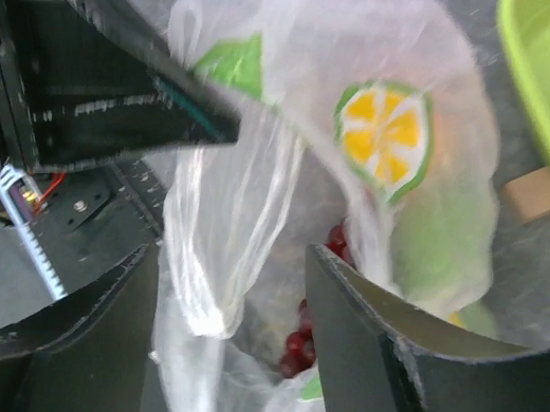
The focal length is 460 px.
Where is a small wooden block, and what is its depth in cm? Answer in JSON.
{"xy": [538, 194], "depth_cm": 33.2}
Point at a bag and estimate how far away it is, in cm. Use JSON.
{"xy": [326, 45], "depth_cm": 16.2}
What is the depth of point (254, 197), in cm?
19.3
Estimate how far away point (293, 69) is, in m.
0.16
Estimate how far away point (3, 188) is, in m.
0.54
